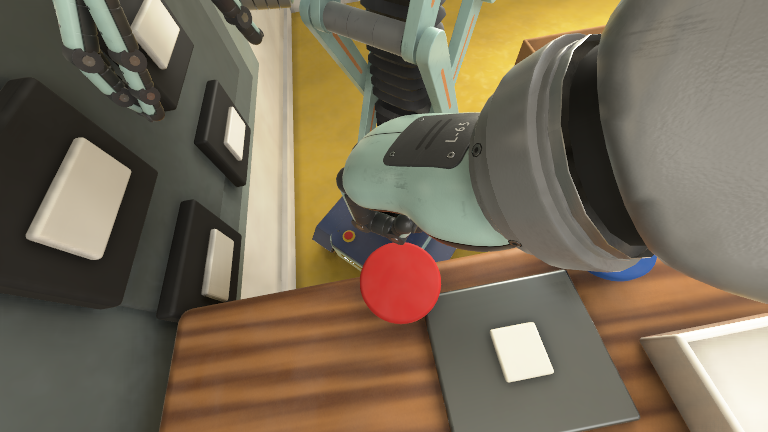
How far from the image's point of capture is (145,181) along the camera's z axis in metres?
0.34

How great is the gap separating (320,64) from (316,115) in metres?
0.49

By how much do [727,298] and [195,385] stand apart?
1.995 ft

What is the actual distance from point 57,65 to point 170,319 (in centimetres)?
30.8

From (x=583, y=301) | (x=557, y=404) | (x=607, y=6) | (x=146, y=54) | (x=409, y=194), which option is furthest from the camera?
(x=607, y=6)

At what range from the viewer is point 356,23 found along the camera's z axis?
1.400 ft

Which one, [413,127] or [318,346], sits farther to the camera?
[318,346]

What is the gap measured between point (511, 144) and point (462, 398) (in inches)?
11.53

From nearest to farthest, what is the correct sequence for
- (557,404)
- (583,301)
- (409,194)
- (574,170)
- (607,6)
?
(574,170)
(409,194)
(557,404)
(583,301)
(607,6)

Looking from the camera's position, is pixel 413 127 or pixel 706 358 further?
pixel 706 358

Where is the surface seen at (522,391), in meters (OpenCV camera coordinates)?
(0.138, 0.175, 0.272)

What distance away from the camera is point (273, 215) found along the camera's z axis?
3.700 feet

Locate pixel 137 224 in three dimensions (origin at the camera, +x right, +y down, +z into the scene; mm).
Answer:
(-288, 10, 319)

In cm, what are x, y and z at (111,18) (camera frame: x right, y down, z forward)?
(-17.3, -12.5, 17.3)

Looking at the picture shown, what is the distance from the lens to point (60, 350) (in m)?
0.25

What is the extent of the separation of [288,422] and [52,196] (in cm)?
30.0

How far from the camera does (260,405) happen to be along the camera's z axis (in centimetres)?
29.3

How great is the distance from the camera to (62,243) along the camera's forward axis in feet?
0.76

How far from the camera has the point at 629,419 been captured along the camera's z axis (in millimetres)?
256

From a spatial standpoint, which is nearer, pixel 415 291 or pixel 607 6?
pixel 415 291

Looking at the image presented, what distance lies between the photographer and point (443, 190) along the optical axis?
0.315 ft

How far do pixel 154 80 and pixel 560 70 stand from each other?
51.7 centimetres

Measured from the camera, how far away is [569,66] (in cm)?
6.6
